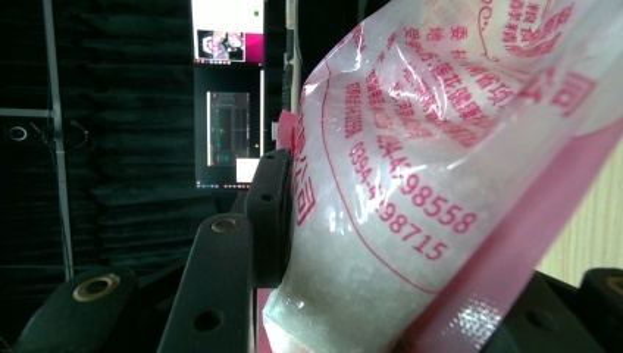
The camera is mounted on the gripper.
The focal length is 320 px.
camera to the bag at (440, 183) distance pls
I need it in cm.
6.0 centimetres
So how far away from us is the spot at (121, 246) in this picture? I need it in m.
2.226 metres
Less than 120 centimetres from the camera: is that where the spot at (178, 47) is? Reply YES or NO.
NO
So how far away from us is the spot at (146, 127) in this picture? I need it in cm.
214.9 centimetres
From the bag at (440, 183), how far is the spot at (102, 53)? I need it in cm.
259.6 centimetres
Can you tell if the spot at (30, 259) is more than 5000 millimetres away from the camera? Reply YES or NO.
NO
